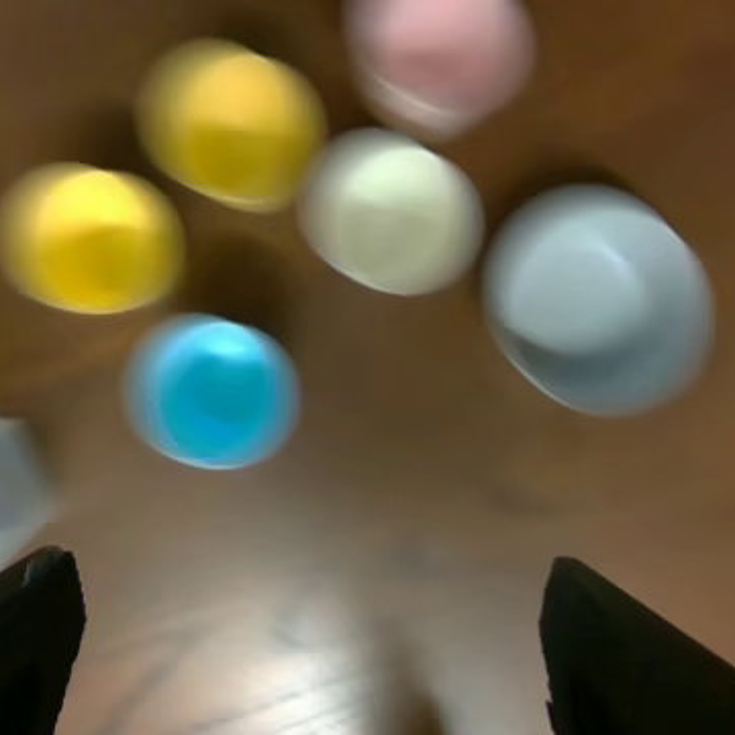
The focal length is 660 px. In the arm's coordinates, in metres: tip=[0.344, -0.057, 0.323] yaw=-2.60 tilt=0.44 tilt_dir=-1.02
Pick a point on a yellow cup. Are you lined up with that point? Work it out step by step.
Yellow cup: at (229, 109)
Spot straight below the gripper: (308, 426)
Error right in the picture ≈ -0.042 m
Error up in the picture ≈ 0.176 m
Picture right, in the arm's axes = (cos(yaw), sin(yaw)) = (cos(-2.60), sin(-2.60)) = (-0.857, -0.516)
Picture up, in the arm's axes = (-sin(yaw), cos(yaw)) = (0.516, -0.857)
Move = error right × picture right + error up × picture up = -0.042 × (-0.857, -0.516) + 0.176 × (0.516, -0.857) = (0.127, -0.129) m
Goal = tip + move = (0.344, -0.057) + (0.127, -0.129) = (0.471, -0.186) m
Distance to move = √(0.127² + (-0.129)²) = 0.181 m
Lined up (within 0.02 m)? 0.181 ≥ 0.02, so no
